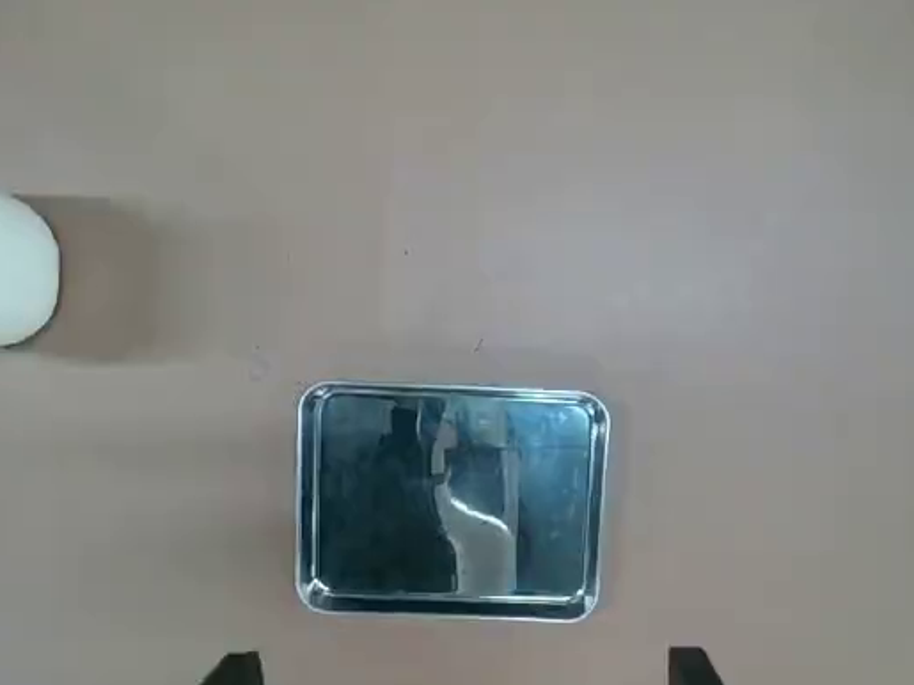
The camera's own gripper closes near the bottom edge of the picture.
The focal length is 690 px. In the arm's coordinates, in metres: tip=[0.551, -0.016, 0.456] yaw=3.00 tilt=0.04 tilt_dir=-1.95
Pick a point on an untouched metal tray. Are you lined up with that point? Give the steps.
Untouched metal tray: at (449, 499)
Spot straight below the gripper: (498, 434)
Error right in the image ≈ -0.043 m
Error up in the image ≈ -0.057 m
Image right, in the arm's axes = (cos(yaw), sin(yaw)) = (cos(3.00), sin(3.00)) = (-0.990, 0.141)
Image up, in the arm's axes = (-sin(yaw), cos(yaw)) = (-0.141, -0.990)
Move = error right · image right + error up · image up = -0.043 · (-0.990, 0.141) + (-0.057) · (-0.141, -0.990) = (0.051, 0.050) m
Goal = tip + move = (0.551, -0.016) + (0.051, 0.050) = (0.602, 0.034) m
Length of the move = √(0.051² + 0.050²) = 0.071 m
Lined up (within 0.02 m)? 0.071 ≥ 0.02, so no
